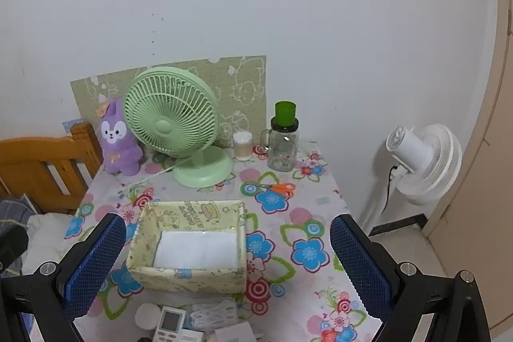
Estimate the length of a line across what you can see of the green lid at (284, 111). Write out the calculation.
Physical span ≈ 6.3 cm
Edge pixels: (284, 127), (285, 101)
Apparent span = sqrt((285 - 284)^2 + (127 - 101)^2) = 26 px
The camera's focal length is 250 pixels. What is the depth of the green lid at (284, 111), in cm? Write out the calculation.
Depth = focal length * physical span / apparent span = 250 * 6.3 / 26 = 60.6 cm
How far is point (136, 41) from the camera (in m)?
0.584
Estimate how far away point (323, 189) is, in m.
0.587
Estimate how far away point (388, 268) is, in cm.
6.4
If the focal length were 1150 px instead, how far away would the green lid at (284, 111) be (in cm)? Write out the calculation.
Depth = focal length * physical span / apparent span = 1150 * 6.3 / 26 = 278.7 cm
